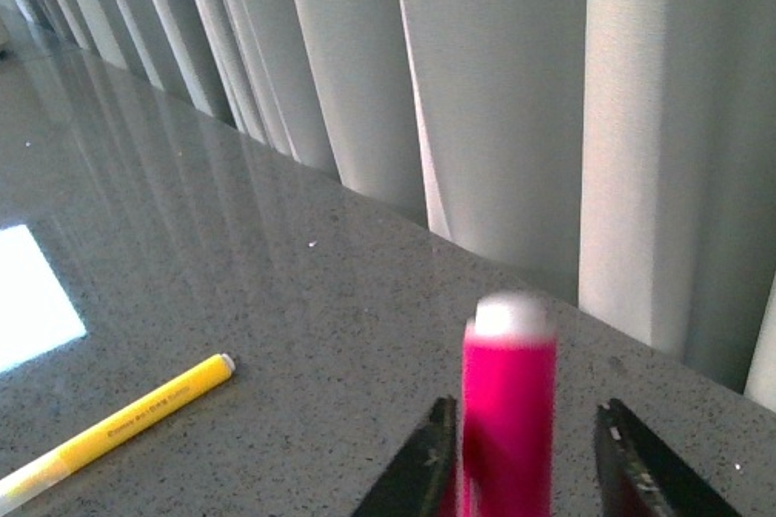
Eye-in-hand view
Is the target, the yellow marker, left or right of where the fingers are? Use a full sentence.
Measured against the claw, the yellow marker lies left.
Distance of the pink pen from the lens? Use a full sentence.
The depth of the pink pen is 91 millimetres.
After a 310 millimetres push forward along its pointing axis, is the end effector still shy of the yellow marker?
no
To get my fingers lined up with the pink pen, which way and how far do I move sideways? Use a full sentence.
Seen from the wrist camera, the pink pen is offset from the fingertips by 1 millimetre left.
